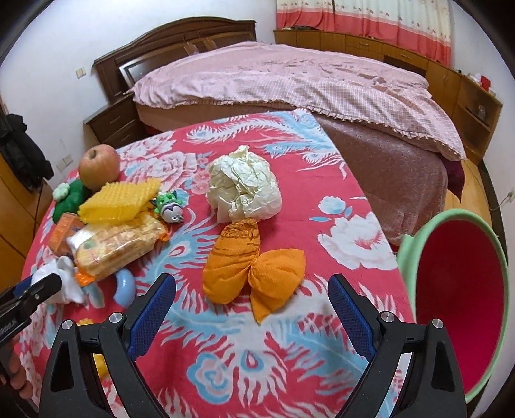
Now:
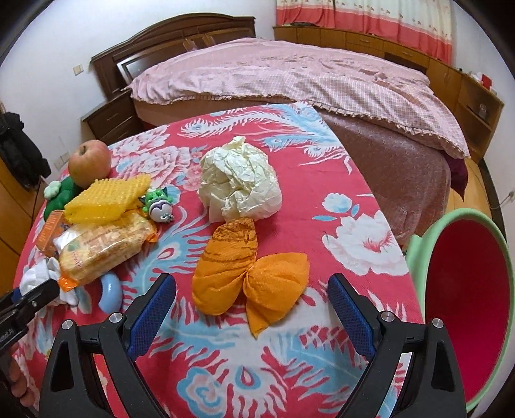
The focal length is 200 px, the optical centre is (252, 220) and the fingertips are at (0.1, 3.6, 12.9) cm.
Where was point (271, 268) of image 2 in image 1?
[272, 261]
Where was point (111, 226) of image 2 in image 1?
[125, 226]
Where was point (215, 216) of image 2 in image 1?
[222, 217]
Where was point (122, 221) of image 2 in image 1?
[135, 222]
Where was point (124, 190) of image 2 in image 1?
[137, 193]
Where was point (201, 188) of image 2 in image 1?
[209, 192]
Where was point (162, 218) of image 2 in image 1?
[173, 219]
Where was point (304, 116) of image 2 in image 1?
[303, 123]
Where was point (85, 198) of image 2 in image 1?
[99, 200]
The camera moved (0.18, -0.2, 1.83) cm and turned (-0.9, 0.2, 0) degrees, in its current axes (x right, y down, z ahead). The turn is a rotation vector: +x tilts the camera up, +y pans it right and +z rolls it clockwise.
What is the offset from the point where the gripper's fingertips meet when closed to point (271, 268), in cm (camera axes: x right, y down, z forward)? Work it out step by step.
In image 1: (272, 261)
Lens distortion: small
With the camera's turn undone = (272, 261) rotated by (0.9, -0.2, 0) degrees = (271, 258)
Parallax in y = 258 − 268 = -10 px
Pixels from centre = 258 − 220 = 38 px
Depth = (focal length × move down − pixels from centre × move ahead) ÷ parallax = (200 × (-0.2) − 38 × 1.83) ÷ (-10) = (-40 − 69.54) ÷ (-10) = -109.54 ÷ (-10) = 11.0 cm
Right of the camera = (x − centre x) × depth ÷ focal length = (271 − 252) × 11.0 ÷ 200 = 1.0 cm
Down from the camera = (y − centre y) × depth ÷ focal length = (268 − 220) × 11.0 ÷ 200 = 2.6 cm
Offset = (right, down, depth) − fingertips = (1.0, 2.6, 11.0) − (0.1, 3.6, 12.9) = (0.9, -1.0, -1.9) cm
Between the fingers? maybe
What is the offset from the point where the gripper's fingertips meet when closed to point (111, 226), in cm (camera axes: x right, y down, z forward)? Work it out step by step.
In image 1: (125, 226)
Lens distortion: too large to triangulate
Depth ≈ 13.5 cm
Right of the camera ≈ -11.7 cm
Down from the camera ≈ 0.5 cm
Offset = (right, down, depth) − fingertips = (-11.7, 0.5, 13.5) − (0.1, 3.6, 12.9) = (-11.8, -3.1, 0.6) cm
Between the fingers? no
